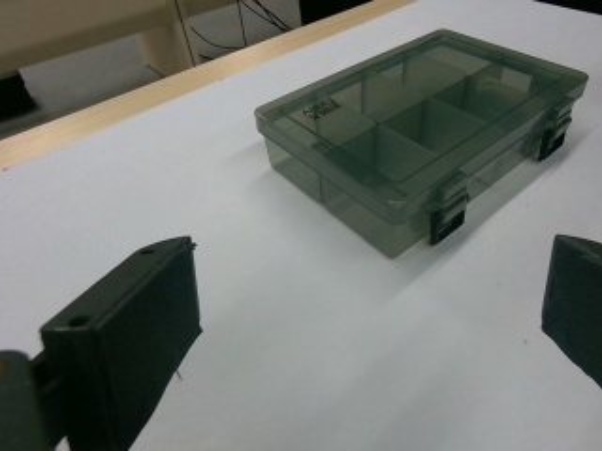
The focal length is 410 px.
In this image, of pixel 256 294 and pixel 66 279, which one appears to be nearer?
pixel 256 294

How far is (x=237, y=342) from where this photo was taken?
21.0 cm

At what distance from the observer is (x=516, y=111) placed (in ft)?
0.819

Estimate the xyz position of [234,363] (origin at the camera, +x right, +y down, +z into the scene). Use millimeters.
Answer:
(-32, 68, 203)

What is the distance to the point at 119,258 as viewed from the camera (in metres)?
0.263

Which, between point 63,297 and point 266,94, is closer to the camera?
point 63,297

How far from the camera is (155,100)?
1.476 feet

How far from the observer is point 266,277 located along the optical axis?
0.784 ft

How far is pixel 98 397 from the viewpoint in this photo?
0.220ft

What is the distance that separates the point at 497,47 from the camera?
0.316 metres

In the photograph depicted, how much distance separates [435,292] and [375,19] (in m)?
0.409

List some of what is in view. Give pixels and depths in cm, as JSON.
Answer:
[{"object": "box", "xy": [420, 121], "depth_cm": 27.9}]

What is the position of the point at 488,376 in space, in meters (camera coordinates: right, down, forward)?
(0.087, 0.070, 0.181)

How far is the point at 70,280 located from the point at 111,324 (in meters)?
0.215

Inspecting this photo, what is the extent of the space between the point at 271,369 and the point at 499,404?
4.13 inches

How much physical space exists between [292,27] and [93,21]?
0.999 metres

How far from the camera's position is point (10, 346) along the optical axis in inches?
8.88

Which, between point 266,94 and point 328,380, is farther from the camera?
point 266,94
